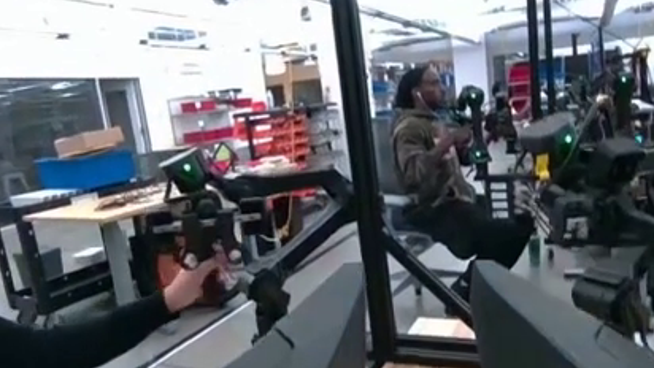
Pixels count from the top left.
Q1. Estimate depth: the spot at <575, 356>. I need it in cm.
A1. 6.2 centimetres

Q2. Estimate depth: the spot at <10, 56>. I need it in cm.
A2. 525.1 centimetres

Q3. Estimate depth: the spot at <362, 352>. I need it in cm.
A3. 9.5 centimetres

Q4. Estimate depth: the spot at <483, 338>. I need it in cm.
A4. 9.3 centimetres

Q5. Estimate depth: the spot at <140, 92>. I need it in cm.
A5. 568.8 centimetres

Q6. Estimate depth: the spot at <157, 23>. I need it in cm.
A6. 576.8 centimetres

